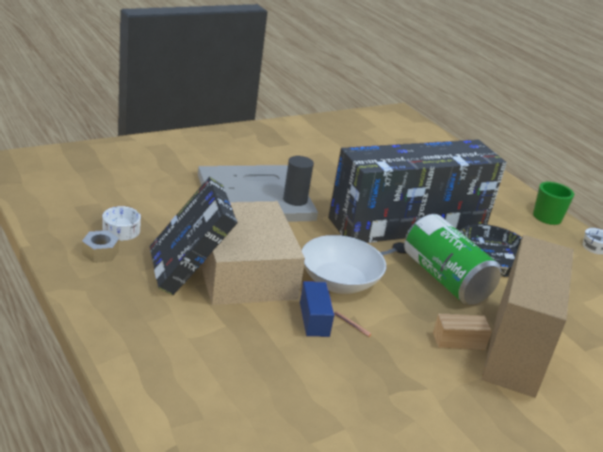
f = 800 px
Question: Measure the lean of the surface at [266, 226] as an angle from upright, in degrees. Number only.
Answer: 90

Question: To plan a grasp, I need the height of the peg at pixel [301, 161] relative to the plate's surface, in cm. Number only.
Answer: 6.2

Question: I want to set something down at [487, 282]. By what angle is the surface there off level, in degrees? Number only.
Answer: 90

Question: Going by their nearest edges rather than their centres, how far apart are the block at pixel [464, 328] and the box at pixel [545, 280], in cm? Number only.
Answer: 0.3

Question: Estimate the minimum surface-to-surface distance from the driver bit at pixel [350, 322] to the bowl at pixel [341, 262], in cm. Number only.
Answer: 2.9

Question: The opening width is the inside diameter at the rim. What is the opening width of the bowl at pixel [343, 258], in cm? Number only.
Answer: 10.4

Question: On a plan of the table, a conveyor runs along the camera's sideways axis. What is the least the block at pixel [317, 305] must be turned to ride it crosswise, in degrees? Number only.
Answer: 12

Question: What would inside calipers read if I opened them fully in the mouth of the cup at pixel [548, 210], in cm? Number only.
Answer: 4.4

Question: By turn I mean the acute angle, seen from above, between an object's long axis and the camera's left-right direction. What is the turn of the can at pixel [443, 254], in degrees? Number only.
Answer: 60

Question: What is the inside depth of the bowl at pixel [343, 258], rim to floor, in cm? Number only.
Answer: 2.8

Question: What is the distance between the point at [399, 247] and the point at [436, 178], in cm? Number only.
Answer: 10.6

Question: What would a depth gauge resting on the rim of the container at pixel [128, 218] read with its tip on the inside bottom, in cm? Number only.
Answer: 1.6

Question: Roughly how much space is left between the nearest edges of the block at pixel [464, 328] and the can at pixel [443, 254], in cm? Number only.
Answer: 4.5

